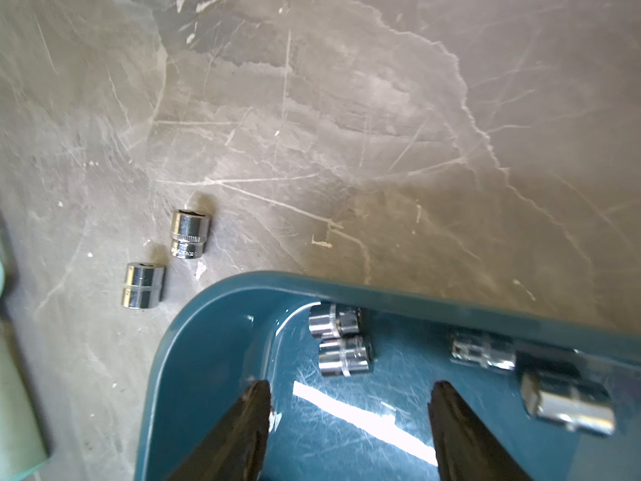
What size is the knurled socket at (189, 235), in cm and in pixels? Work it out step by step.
True size ≈ 2.7 cm
Opposite edges: (187, 258), (192, 211)
Size in pixels = √((192 - 187)² + (258 - 211)²) = 47 px
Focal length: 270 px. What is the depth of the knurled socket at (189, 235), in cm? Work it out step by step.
Depth = focal length · true size / size in pixels = 270 · 2.7 / 47 = 15.5 cm
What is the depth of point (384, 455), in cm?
14.0
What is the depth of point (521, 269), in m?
0.131
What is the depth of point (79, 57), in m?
0.213
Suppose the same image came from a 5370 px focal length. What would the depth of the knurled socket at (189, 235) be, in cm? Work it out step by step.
Depth = focal length · true size / size in pixels = 5370 · 2.7 / 47 = 308.5 cm
